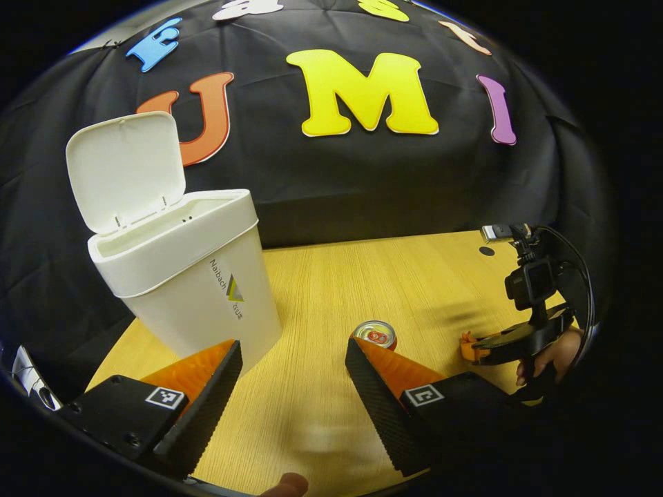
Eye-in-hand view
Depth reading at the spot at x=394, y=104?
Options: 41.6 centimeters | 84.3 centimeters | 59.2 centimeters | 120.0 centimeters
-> 41.6 centimeters
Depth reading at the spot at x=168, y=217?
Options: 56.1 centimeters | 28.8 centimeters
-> 28.8 centimeters
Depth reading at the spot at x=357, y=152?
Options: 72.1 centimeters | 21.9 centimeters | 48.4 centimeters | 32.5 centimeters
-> 48.4 centimeters
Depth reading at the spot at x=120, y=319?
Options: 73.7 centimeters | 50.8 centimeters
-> 50.8 centimeters
